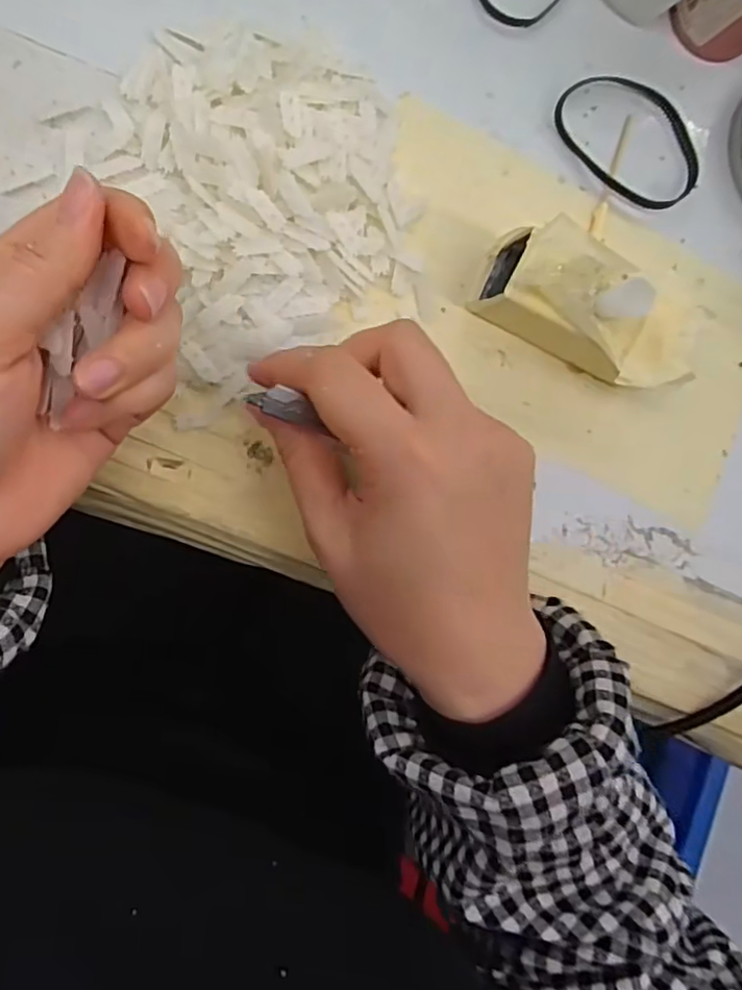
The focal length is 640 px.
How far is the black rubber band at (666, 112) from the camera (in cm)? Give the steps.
Endpoints: (575, 83), (688, 196)
Physical size ≈ 7.0 cm
Apparent size = √((688 - 575)² + (196 - 83)²) = 160 px
Depth = focal length · physical size / apparent size = 640 · 7.0 / 160 = 28.0 cm
